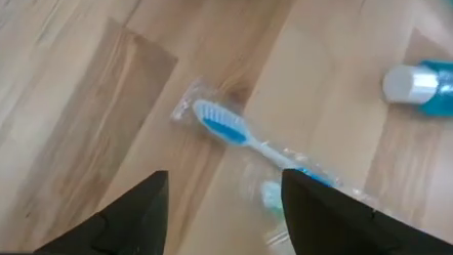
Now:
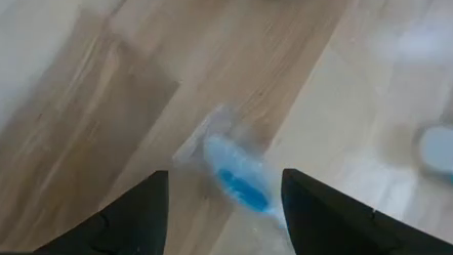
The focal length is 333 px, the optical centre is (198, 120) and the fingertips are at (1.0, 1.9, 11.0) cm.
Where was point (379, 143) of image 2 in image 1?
[346, 87]
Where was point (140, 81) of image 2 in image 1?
[151, 60]
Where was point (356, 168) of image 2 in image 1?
[328, 108]
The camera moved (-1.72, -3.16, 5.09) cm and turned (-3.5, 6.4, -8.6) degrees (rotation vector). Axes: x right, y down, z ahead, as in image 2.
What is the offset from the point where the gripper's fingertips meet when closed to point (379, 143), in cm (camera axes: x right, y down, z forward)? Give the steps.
Same point in image 1: (346, 87)
Lens distortion: small
With the camera's turn undone = (346, 87) rotated by (3.5, -6.4, 8.6) degrees = (309, 87)
Disparity in x = 309 − 379 = -70 px
Pixels from centre = 309 − 198 = 111 px
Depth = (focal length × move right − pixels from centre × move ahead) ÷ disparity = (333 × (-1.72) − 111 × 5.09) ÷ (-70) = (-572.76 − 564.99) ÷ (-70) = -1137.75 ÷ (-70) = 16.3 cm
Right of the camera = (x − centre x) × depth ÷ focal length = (379 − 198) × 16.3 ÷ 333 = 8.9 cm
Down from the camera = (y − centre y) × depth ÷ focal length = (143 − 120) × 16.3 ÷ 333 = 1.1 cm
Offset = (right, down, depth) − fingertips = (8.9, 1.1, 16.3) − (1.0, 1.9, 11.0) = (7.9, -0.8, 5.3) cm
If I closed now, would that point be between the fingertips? no
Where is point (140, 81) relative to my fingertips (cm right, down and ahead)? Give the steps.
Same point in image 1: (151, 60)
Lens distortion: small
With the camera's turn undone = (151, 60) rotated by (3.5, -6.4, 8.6) degrees = (123, 28)
Disparity in y = 28 − 81 = -53 px
Pixels from centre = 28 − 120 = -92 px
Depth = (focal length × move down − pixels from centre × move ahead) ÷ disparity = (333 × (-3.16) − (-92) × 5.09) ÷ (-53) = (-1052.28 − (-468.28)) ÷ (-53) = -584 ÷ (-53) = 11.0 cm
Right of the camera = (x − centre x) × depth ÷ focal length = (140 − 198) × 11.0 ÷ 333 = -1.9 cm
Down from the camera = (y − centre y) × depth ÷ focal length = (81 − 120) × 11.0 ÷ 333 = -1.3 cm
Offset = (right, down, depth) − fingertips = (-1.9, -1.3, 11.0) − (1.0, 1.9, 11.0) = (-2.9, -3.2, 0.0) cm
If I closed now, would that point be between the fingertips? no
